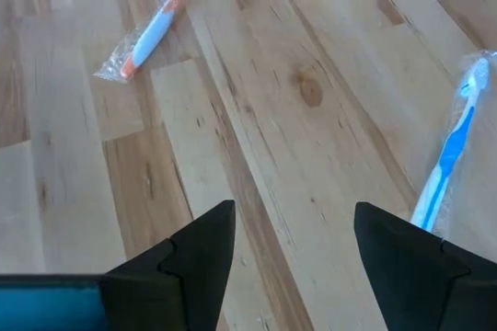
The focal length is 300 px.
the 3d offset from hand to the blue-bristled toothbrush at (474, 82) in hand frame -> 5.7 in to the right, 1.6 in up, 5.4 in forward.
